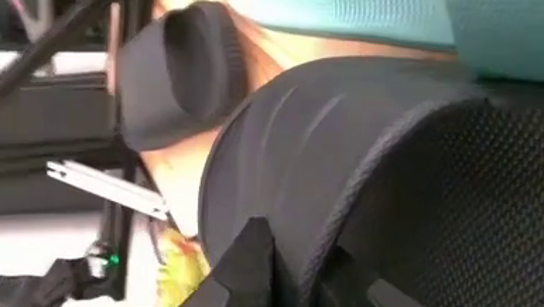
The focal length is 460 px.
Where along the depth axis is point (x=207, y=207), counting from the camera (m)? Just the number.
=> 0.162
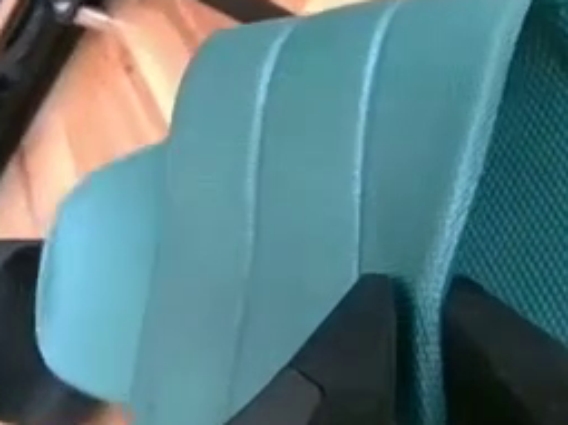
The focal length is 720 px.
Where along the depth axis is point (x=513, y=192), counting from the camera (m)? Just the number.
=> 0.115
